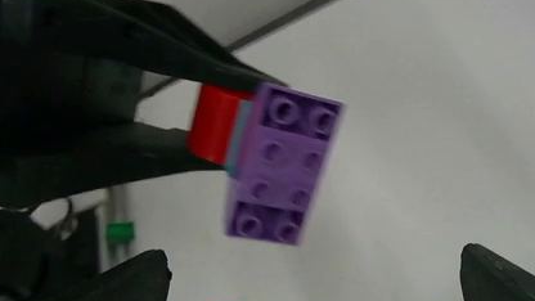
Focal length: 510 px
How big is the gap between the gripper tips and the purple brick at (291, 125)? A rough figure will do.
63 mm
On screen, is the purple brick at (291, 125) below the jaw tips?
no
